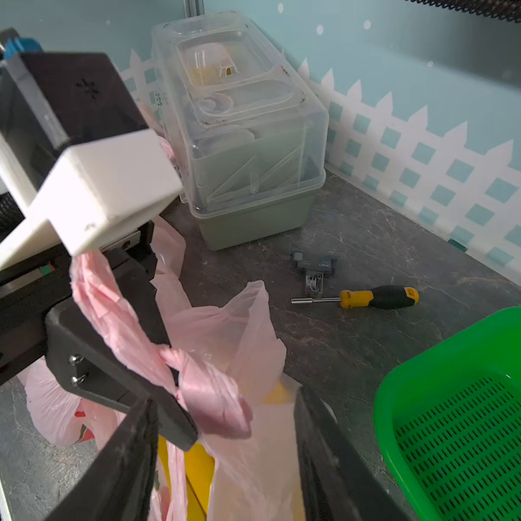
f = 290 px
Q1. Which would a lidar pulse from the camera bounce back from sooner: the screwdriver at (375, 297) or the twisted bag handle at (123, 311)?
A1. the twisted bag handle

Q2. Pulling a string tight with the screwdriver at (375, 297) as the anchor and the twisted bag handle at (123, 311) as the far end, which way does it stretch in the image, left or right?
A2. left

Q3. In the camera view, does sliding the screwdriver at (375, 297) away from the twisted bag handle at (123, 311) mean moving it left or right?
A3. right

